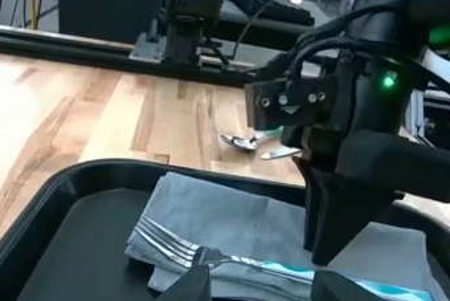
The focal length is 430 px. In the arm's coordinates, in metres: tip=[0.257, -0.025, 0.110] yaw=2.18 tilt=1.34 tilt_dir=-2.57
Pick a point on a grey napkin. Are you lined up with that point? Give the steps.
Grey napkin: pixel (220, 226)
Spot straight below the gripper: below the image
Error right in the image: about 0.009 m
Error up in the image: about 0.206 m
Image right, in the arm's axes = (cos(yaw), sin(yaw)) = (cos(2.18), sin(2.18)) = (-0.572, 0.820)
Image up, in the arm's axes = (-sin(yaw), cos(yaw)) = (-0.820, -0.572)
Move = error right * image right + error up * image up = 0.009 * (-0.572, 0.820) + 0.206 * (-0.820, -0.572) = (-0.174, -0.110) m
New position = tip + move = (0.257, -0.025) + (-0.174, -0.110) = (0.083, -0.135) m
Distance to move = sqrt((-0.174)^2 + (-0.110)^2) = 0.206 m
Lined up (within 0.02 m)? 0.206 >= 0.02, so no
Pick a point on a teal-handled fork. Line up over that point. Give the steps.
Teal-handled fork: pixel (260, 268)
Spot straight below the gripper: below the image
Error right in the image: about 0.037 m
Error up in the image: about 0.157 m
Image right, in the arm's axes = (cos(yaw), sin(yaw)) = (cos(2.18), sin(2.18)) = (-0.572, 0.820)
Image up, in the arm's axes = (-sin(yaw), cos(yaw)) = (-0.820, -0.572)
Move = error right * image right + error up * image up = 0.037 * (-0.572, 0.820) + 0.157 * (-0.820, -0.572) = (-0.150, -0.059) m
New position = tip + move = (0.257, -0.025) + (-0.150, -0.059) = (0.107, -0.084) m
Distance to move = sqrt((-0.150)^2 + (-0.059)^2) = 0.161 m
Lined up already (within 0.02 m)? 0.161 >= 0.02, so no
